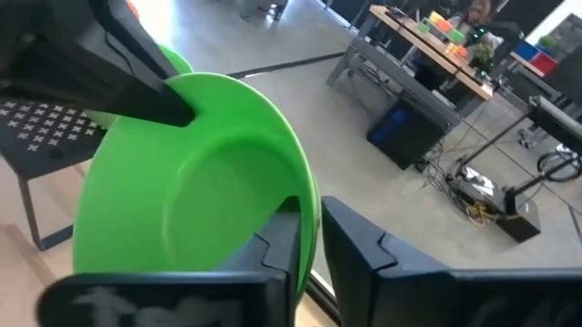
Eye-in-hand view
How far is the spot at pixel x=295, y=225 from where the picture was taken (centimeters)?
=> The camera is 8.0 centimeters from the spot at pixel x=295, y=225.
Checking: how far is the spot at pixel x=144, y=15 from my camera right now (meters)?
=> 2.405 meters, roughly.
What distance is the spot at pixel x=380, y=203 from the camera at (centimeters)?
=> About 217.4 centimeters from the camera.
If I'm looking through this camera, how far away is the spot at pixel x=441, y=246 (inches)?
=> I'd estimate 85.8 inches.
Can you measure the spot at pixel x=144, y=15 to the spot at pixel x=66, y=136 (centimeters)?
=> About 261.6 centimeters apart.
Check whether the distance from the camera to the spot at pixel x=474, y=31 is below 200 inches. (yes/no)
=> Yes
